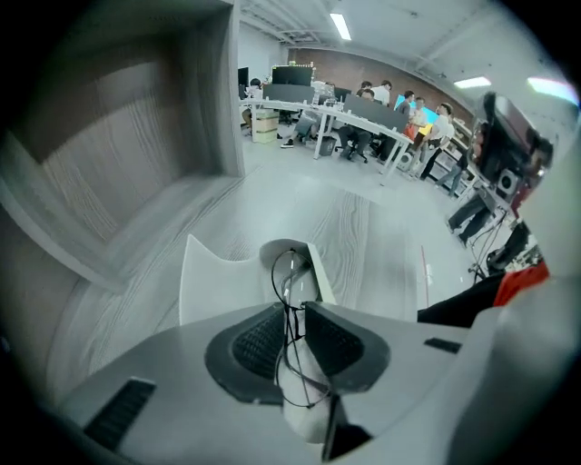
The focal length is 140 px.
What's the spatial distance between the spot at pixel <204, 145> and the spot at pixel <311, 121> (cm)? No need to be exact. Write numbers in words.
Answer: Two hundred sixty-one centimetres
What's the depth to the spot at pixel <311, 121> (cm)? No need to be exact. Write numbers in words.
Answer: Two hundred two centimetres
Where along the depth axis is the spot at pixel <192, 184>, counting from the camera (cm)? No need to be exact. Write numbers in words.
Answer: Twenty-two centimetres
